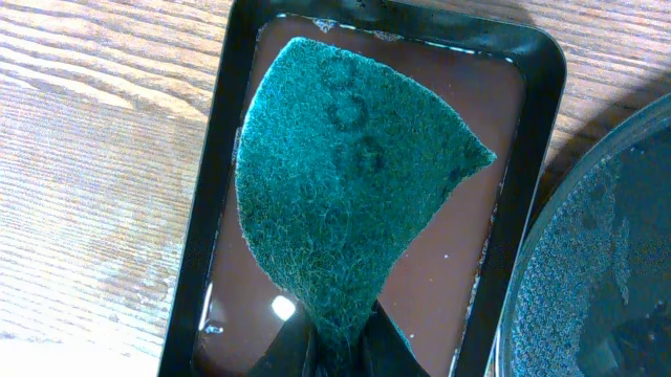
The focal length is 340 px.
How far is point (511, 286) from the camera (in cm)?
18.5
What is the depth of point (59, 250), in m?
0.249
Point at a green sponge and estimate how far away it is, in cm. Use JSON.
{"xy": [360, 151], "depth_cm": 7.5}
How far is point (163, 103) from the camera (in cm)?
23.9
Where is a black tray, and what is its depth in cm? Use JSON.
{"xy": [518, 43], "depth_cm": 19.2}
